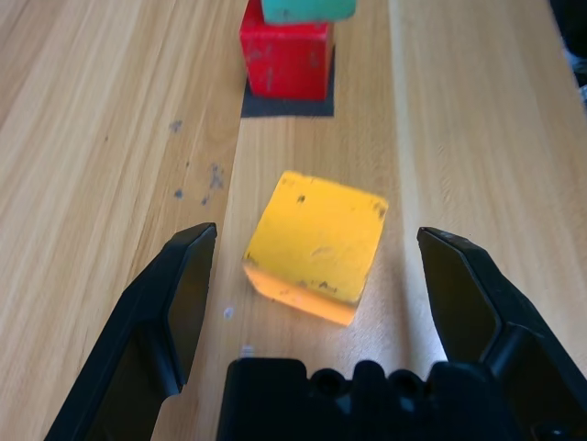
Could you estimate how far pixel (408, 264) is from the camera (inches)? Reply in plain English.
From the viewpoint of this photo, pixel (408, 264) is 6 inches away.
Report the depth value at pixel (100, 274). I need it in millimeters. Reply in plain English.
Looking through the camera, pixel (100, 274) is about 159 millimeters away.
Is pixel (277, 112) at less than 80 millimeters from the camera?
no
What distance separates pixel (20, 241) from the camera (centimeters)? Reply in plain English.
The depth of pixel (20, 241) is 17 centimeters.
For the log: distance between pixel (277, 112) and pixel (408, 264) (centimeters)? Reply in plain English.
The direct distance between pixel (277, 112) and pixel (408, 264) works out to 10 centimeters.
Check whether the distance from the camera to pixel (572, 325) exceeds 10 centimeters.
yes
